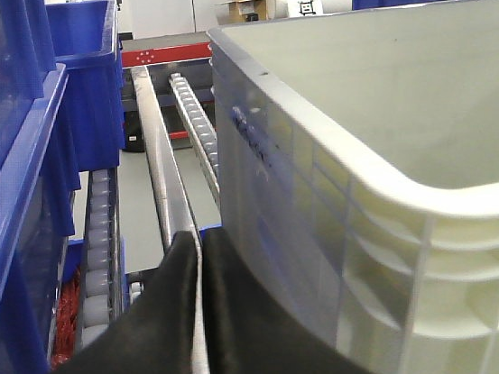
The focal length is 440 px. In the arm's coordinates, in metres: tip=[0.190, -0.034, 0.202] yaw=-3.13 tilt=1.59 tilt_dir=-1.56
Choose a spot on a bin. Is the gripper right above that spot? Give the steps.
Bin: at (282, 187)
Where the gripper would land: (212, 364)
Gap right in the image: about 0.041 m
Gap up in the image: about 0.105 m
Image right, in the arm's axes = (cos(yaw), sin(yaw)) = (cos(-3.13), sin(-3.13)) = (-1.000, -0.012)
Image up, in the arm's axes = (-sin(yaw), cos(yaw)) = (0.012, -1.000)
Move = gap right * image right + gap up * image up = 0.041 * (-1.000, -0.012) + 0.105 * (0.012, -1.000) = (-0.040, -0.105) m
Goal = tip + move = (0.190, -0.034) + (-0.040, -0.105) = (0.150, -0.139) m
Length of the move = sqrt((-0.040)^2 + (-0.105)^2) = 0.112 m
Lined up (within 0.02 m)? 0.112 >= 0.02, so no
